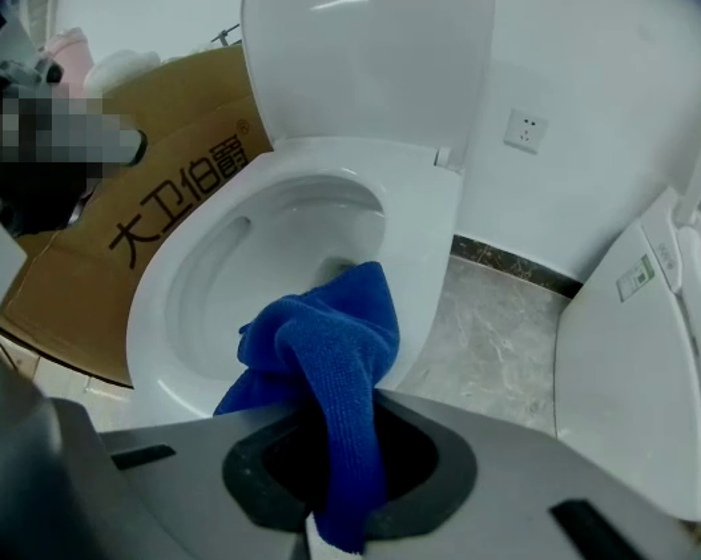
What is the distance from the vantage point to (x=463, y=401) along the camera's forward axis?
425 millimetres

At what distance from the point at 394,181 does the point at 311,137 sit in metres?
0.195

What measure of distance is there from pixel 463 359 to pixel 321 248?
1.570 feet

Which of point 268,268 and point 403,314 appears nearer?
point 403,314

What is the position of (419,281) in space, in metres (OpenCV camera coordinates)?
(0.059, 0.001, 0.165)

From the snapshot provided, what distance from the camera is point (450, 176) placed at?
22.9 centimetres

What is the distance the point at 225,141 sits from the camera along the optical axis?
0.354 m

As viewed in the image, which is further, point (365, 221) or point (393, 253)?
point (365, 221)

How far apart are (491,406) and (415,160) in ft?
1.931

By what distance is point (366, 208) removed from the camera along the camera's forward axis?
1.167 feet

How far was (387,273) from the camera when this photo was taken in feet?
0.579

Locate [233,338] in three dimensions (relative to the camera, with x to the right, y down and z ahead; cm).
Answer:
(-18.2, 8.9, 27.9)

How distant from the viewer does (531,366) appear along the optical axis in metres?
0.438

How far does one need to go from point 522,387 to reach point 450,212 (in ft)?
1.854

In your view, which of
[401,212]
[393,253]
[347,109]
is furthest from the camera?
[347,109]

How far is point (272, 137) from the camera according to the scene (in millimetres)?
347

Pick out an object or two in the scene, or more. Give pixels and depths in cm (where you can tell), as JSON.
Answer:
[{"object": "seat", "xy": [423, 237], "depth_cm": 19.1}, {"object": "cloth", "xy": [330, 335]}]

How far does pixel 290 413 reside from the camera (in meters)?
0.073
